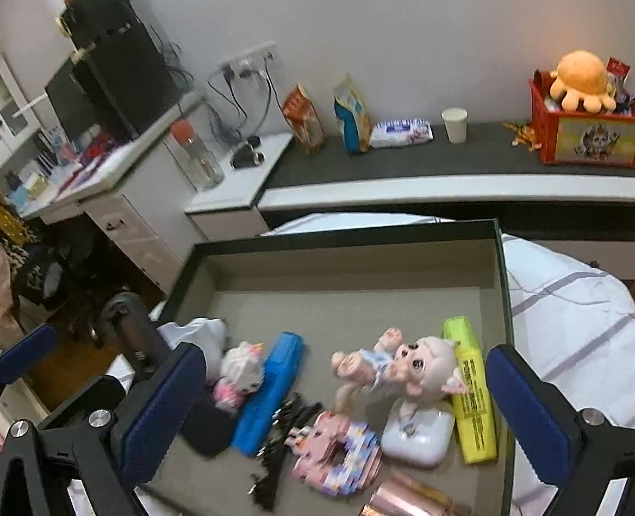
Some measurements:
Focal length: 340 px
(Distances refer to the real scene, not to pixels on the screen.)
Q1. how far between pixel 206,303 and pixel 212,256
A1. 2.0 inches.

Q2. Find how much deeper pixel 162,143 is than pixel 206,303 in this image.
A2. 26.3 inches.

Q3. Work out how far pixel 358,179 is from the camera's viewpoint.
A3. 36.2 inches.

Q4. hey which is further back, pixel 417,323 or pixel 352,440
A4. Pixel 417,323.

